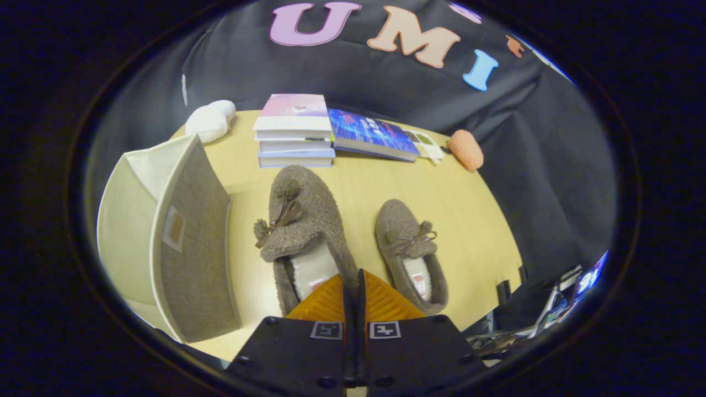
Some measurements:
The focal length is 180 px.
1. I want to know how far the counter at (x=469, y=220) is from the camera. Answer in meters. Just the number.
0.44
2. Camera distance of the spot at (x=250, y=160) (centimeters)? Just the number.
35
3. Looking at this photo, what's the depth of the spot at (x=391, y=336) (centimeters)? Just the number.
5
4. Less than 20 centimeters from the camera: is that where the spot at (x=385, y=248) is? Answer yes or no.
No.
